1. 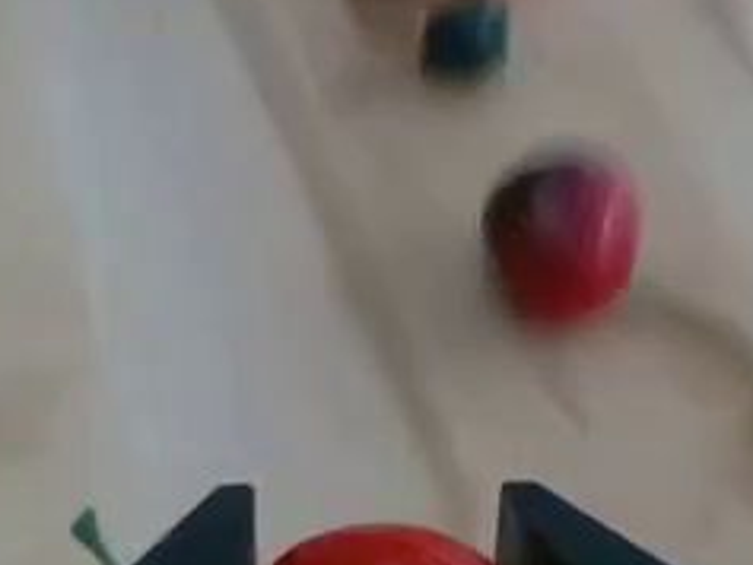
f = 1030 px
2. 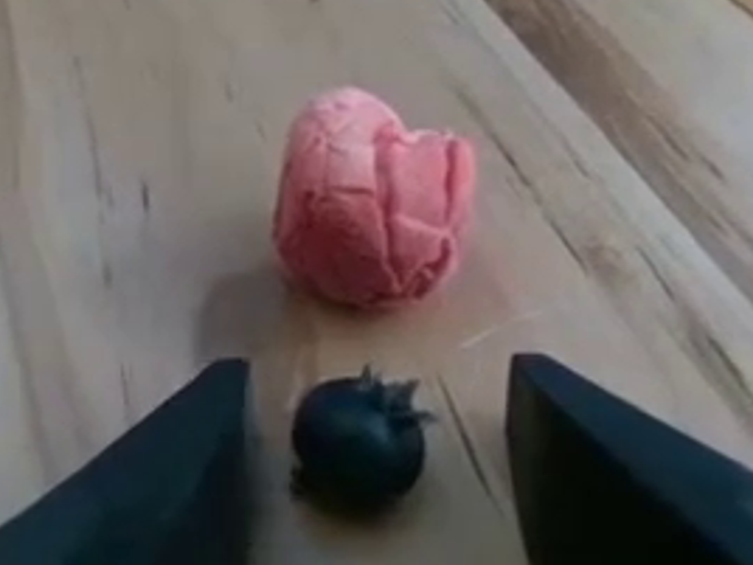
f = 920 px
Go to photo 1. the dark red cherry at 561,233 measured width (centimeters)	2.1
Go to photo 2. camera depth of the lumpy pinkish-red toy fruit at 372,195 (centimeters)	11.4
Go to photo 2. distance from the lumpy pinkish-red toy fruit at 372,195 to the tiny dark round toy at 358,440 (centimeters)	3.0
